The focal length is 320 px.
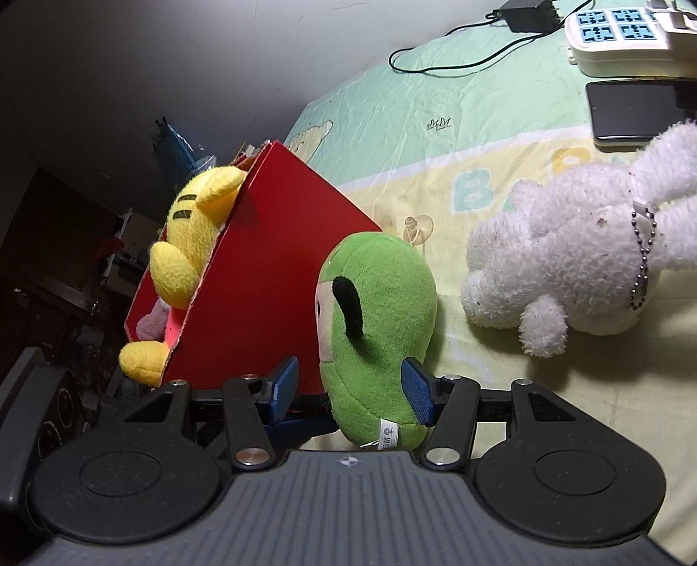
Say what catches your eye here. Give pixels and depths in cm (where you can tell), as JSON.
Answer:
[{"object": "dark phone", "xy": [631, 109]}, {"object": "yellow plush", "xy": [196, 227], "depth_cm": 18.3}, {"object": "clear suction cup", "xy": [415, 229]}, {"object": "white power strip", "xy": [618, 39]}, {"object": "white rabbit plush", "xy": [566, 252], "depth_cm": 10.8}, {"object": "green plush toy", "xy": [374, 322], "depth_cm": 16.7}]

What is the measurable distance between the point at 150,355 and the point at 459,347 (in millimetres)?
194

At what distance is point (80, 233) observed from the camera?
188.2 cm

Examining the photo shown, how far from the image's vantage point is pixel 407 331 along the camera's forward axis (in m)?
0.17

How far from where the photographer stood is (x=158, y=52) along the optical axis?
0.54 metres

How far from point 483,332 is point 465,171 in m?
0.14

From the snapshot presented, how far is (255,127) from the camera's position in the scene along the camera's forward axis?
0.77 meters

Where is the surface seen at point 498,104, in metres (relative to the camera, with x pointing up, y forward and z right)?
(0.169, 0.252, 0.140)

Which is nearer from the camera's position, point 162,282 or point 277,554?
point 277,554

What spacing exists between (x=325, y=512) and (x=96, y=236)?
2.83 meters

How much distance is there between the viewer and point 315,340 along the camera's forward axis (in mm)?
240

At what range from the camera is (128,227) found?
3.711 feet

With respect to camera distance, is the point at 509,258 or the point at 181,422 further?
the point at 509,258

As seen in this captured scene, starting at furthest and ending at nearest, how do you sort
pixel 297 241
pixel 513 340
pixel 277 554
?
pixel 297 241 > pixel 513 340 > pixel 277 554

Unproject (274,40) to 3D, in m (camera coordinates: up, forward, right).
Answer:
(0.464, 0.484, -0.146)

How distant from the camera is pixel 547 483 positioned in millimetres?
42

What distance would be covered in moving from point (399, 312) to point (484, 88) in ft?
0.87

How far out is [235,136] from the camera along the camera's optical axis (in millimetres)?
821
